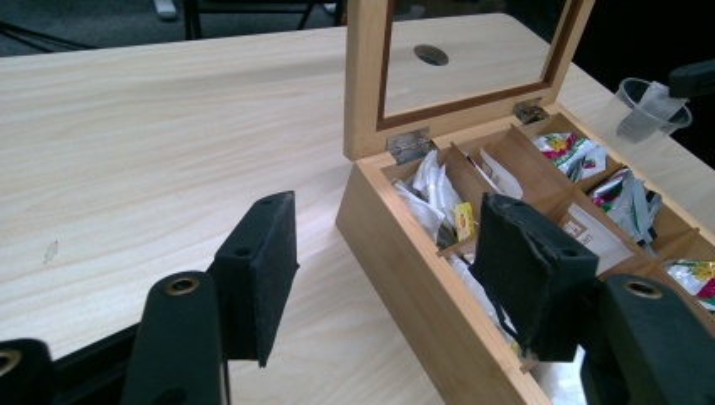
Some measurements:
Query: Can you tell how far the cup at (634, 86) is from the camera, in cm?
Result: 36.0 cm
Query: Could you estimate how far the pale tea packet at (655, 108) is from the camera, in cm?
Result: 35.8 cm
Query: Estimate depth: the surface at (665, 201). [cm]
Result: 28.5 cm
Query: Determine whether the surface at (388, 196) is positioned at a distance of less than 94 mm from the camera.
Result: No
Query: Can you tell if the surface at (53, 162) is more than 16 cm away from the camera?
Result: Yes
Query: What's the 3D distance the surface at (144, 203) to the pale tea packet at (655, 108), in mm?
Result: 469 mm
